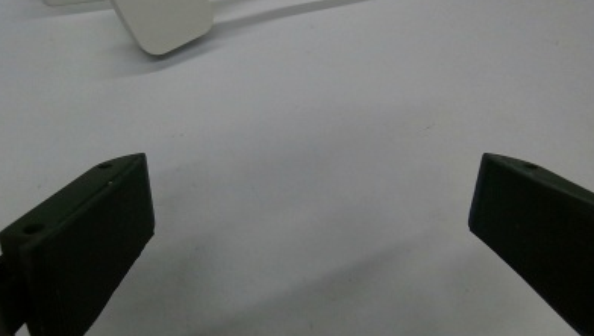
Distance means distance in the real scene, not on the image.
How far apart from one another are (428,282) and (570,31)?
0.600 ft

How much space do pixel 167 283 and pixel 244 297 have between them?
0.082ft

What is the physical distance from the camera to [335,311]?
10.7 centimetres

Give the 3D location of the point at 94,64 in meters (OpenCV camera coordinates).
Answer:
(-0.089, -0.046, 0.140)

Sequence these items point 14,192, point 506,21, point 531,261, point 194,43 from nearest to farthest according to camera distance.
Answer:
point 531,261 → point 14,192 → point 194,43 → point 506,21

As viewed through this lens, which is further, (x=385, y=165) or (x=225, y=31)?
(x=225, y=31)

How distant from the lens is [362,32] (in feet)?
0.56

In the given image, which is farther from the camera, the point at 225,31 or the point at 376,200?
the point at 225,31

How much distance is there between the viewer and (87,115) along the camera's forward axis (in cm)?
12.7

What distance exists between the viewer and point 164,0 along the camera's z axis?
130mm

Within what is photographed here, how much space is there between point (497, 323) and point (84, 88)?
0.18 meters

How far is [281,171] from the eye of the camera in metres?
0.13

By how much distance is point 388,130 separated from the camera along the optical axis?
0.14 m

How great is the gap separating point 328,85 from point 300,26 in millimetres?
41

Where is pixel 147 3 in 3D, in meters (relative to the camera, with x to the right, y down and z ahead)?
(-0.059, -0.066, 0.127)

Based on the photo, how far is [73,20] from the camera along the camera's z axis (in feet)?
0.49

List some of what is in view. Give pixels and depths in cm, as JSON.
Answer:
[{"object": "white plastic plug", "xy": [161, 11], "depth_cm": 13.1}]

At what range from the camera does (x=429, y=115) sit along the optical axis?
15.0 centimetres
